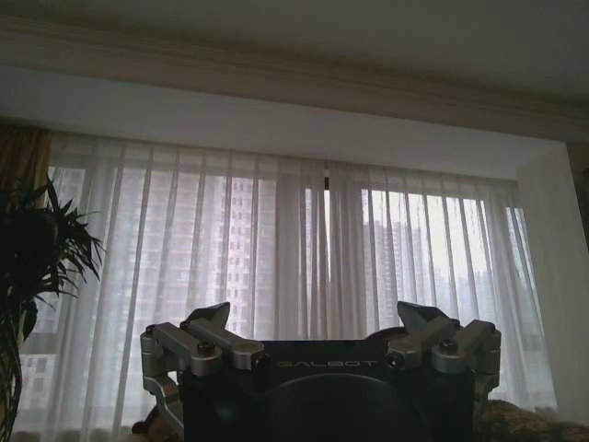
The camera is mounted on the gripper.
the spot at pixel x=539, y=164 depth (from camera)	249 centimeters
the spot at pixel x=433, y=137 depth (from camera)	231 centimeters
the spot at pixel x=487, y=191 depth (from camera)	321 centimeters
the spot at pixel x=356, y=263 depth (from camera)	277 centimeters
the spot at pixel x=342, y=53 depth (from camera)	194 centimeters
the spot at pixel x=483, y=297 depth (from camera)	292 centimeters
